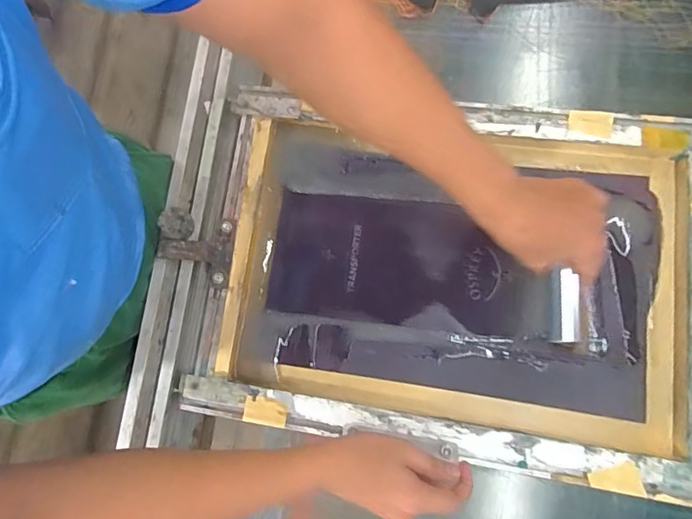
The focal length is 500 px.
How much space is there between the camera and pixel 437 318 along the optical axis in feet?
1.882

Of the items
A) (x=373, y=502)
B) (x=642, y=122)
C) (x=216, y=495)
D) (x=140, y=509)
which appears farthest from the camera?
(x=642, y=122)

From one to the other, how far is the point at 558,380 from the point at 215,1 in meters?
0.494

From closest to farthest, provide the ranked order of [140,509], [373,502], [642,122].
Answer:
1. [140,509]
2. [373,502]
3. [642,122]

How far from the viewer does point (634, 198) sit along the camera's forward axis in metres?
0.576

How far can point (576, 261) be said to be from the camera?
46.6 centimetres

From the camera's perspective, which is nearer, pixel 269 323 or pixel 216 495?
pixel 216 495

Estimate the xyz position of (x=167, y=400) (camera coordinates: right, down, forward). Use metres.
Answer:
(-0.205, 0.160, 0.559)

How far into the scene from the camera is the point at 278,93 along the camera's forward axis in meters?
0.607

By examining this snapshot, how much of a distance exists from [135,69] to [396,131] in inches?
55.19

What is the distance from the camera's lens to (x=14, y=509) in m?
0.302

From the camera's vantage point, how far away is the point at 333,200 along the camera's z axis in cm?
60.7

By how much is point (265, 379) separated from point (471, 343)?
9.33 inches

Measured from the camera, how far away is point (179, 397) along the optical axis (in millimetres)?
559

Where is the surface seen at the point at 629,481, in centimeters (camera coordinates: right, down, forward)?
(27.0, 21.3, 51.0)

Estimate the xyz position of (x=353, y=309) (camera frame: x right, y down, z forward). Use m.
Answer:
(0.007, 0.057, 0.585)

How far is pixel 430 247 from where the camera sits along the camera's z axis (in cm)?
59.0

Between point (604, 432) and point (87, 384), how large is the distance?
22.12 inches

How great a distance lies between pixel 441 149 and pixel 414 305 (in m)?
0.240

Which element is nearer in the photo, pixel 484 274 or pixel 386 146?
pixel 386 146

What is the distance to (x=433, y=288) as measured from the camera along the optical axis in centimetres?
58.1

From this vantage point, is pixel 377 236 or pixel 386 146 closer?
pixel 386 146

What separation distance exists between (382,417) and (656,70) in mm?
513
